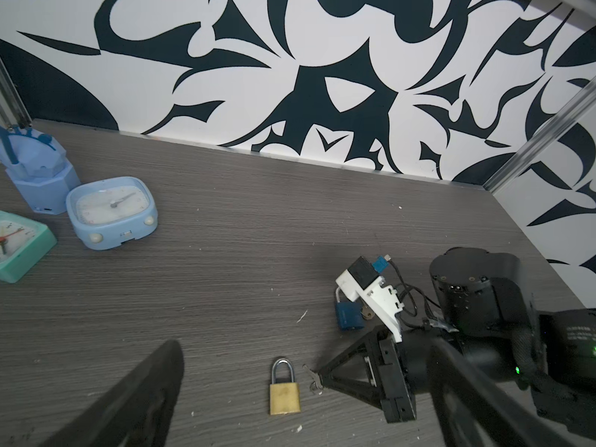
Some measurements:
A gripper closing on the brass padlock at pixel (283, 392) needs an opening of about 3 cm.
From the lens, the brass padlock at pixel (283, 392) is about 29 cm away.
